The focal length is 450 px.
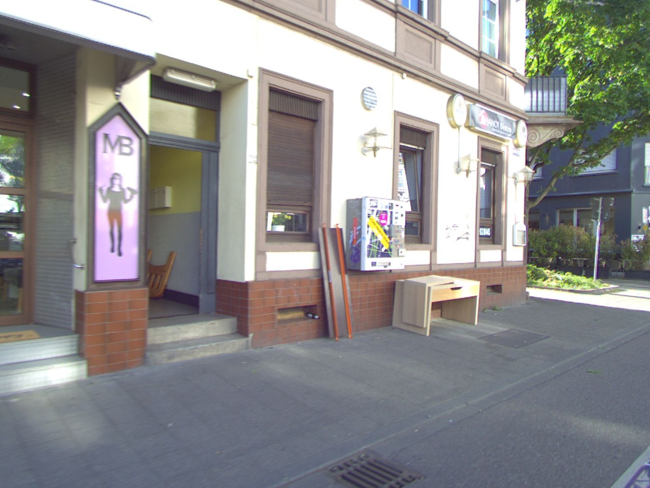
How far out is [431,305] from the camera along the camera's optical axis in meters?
8.22

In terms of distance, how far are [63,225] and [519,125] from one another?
30.9ft

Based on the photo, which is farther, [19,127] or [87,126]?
[19,127]

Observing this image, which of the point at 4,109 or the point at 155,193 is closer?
the point at 4,109

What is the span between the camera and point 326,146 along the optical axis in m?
6.52

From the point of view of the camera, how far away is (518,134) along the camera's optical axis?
34.4 ft

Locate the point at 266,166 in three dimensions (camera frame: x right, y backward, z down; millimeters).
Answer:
(-781, -5994, -987)

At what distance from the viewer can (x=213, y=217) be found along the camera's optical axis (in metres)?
6.00

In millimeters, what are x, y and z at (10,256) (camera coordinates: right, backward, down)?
(-3457, -4769, 131)

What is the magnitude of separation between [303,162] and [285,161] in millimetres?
341

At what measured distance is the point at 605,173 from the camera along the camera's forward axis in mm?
24777

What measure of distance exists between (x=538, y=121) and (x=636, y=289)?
7775mm

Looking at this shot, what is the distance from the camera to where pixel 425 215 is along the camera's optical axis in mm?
8453

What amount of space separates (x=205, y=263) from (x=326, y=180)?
2.04m

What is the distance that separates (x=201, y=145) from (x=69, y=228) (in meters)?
1.98

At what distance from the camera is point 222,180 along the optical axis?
600 cm

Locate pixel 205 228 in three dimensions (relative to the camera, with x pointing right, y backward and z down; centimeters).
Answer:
(-159, -594, -20)

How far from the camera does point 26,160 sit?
4844 mm

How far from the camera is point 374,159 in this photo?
7.25 m

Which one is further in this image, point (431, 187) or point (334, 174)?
point (431, 187)

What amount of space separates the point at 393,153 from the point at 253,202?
2897mm

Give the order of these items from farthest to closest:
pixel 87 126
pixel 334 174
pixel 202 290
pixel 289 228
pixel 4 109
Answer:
pixel 334 174
pixel 289 228
pixel 202 290
pixel 4 109
pixel 87 126

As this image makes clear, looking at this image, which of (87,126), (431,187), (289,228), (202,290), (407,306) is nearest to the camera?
(87,126)
